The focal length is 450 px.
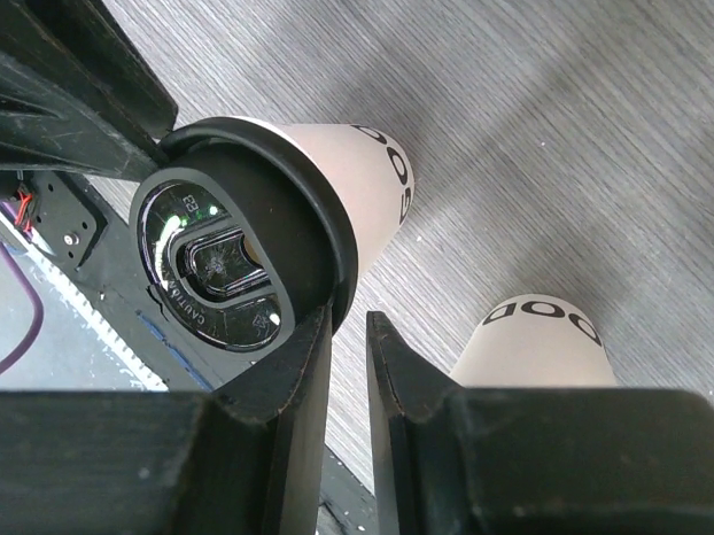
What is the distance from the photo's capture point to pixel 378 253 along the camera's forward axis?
0.585 feet

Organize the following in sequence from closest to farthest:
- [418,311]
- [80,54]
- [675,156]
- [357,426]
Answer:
[80,54] < [675,156] < [418,311] < [357,426]

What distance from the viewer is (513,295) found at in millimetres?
239

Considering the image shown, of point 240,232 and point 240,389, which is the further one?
point 240,232

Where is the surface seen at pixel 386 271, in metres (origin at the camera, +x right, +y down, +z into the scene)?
(0.017, 0.002, 0.265)

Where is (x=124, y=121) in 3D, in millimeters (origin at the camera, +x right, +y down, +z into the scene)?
(-66, -42, 127)

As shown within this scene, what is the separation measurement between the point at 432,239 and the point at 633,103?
0.11m

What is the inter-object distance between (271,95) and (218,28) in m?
0.05

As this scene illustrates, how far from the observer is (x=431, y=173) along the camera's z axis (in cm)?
23.2

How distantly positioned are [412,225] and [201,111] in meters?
0.15

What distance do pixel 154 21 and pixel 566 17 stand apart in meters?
0.23

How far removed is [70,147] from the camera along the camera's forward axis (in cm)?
13.1

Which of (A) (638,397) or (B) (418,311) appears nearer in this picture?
(A) (638,397)

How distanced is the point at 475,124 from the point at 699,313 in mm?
136

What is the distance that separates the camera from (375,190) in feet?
0.57

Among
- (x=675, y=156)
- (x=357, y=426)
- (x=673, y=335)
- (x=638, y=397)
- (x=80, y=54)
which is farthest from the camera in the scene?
(x=357, y=426)

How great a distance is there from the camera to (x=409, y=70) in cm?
21.7

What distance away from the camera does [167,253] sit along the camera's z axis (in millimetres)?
150

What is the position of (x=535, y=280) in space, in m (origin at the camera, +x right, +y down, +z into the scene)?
(0.092, 0.007, 0.231)

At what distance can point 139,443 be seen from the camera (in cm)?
3.2

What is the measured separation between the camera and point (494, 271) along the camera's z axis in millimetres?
238

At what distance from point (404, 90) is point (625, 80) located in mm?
96
